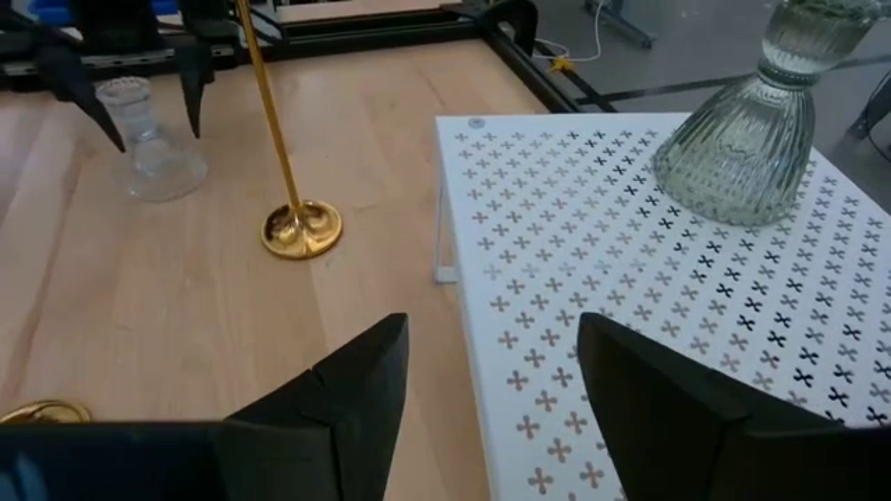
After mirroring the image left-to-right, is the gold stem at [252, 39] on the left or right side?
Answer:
Right
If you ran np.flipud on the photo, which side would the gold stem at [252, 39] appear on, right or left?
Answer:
Left
